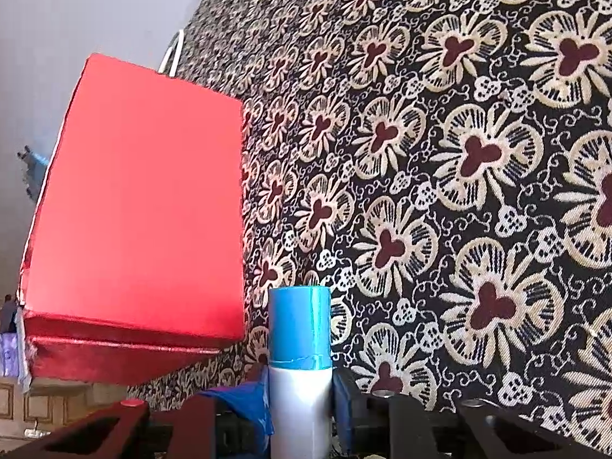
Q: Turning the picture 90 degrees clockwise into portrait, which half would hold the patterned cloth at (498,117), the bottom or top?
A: Bottom
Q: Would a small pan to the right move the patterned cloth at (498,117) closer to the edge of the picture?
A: No
